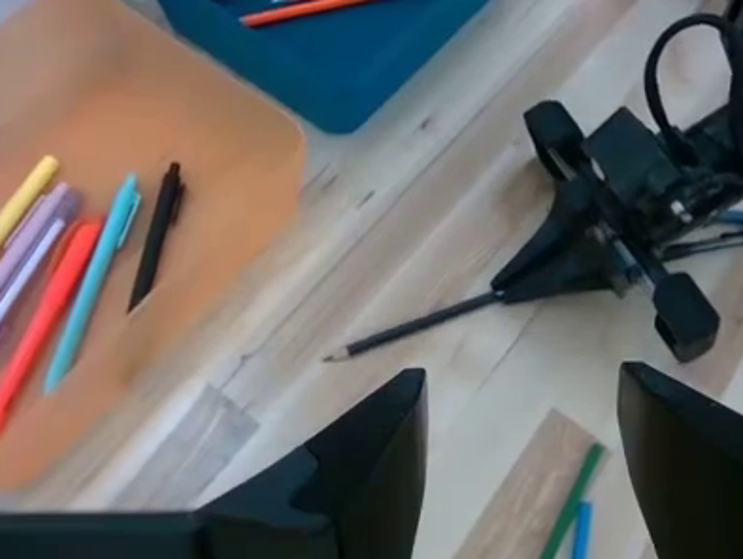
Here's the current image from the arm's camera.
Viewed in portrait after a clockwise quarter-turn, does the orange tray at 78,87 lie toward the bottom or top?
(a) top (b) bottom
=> (a)
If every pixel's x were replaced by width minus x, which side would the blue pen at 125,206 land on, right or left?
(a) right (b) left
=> (a)
